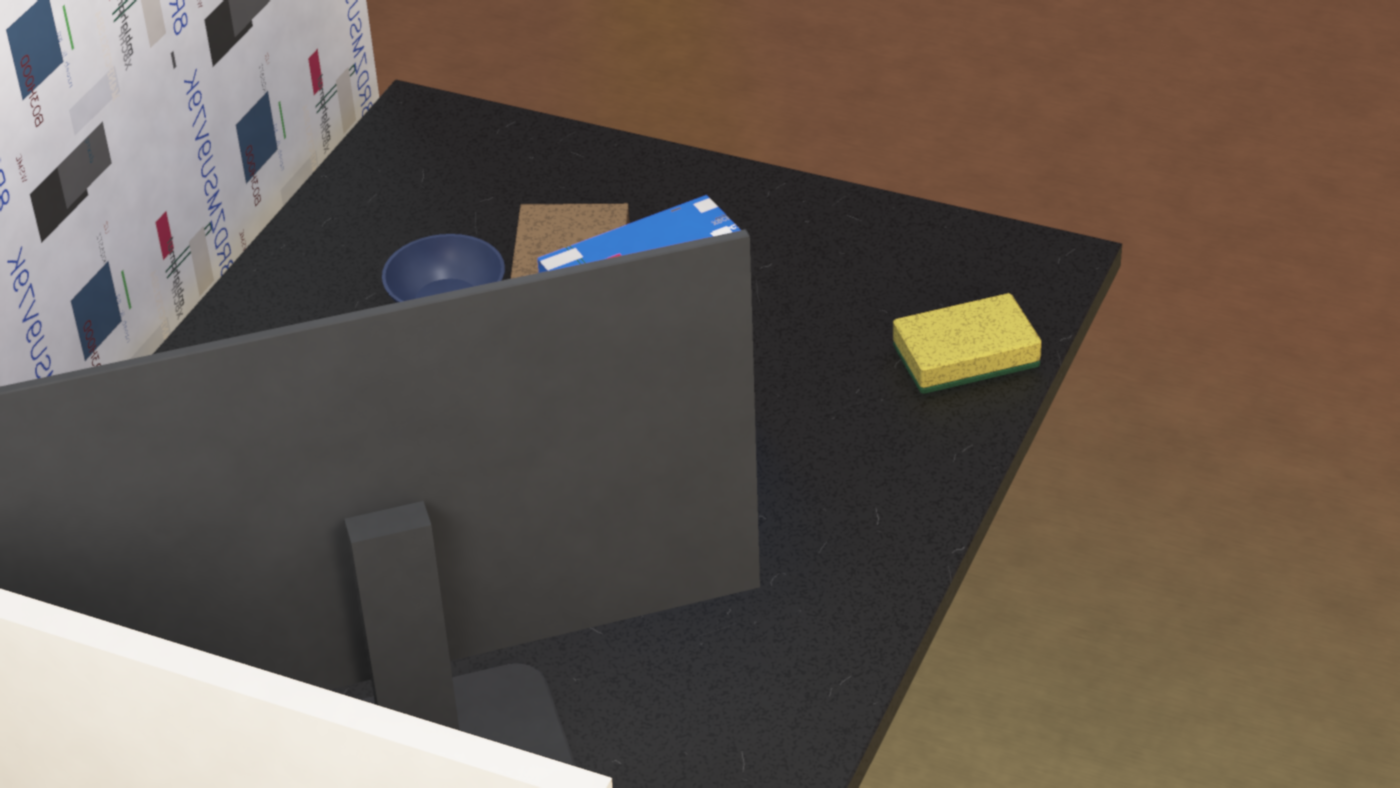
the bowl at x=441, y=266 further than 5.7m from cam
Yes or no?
no

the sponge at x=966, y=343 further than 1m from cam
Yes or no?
yes

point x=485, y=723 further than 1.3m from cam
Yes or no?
yes

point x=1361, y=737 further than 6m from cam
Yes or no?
no

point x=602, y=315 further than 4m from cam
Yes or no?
no

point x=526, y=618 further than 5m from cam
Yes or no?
no

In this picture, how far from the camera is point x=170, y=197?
2.5m

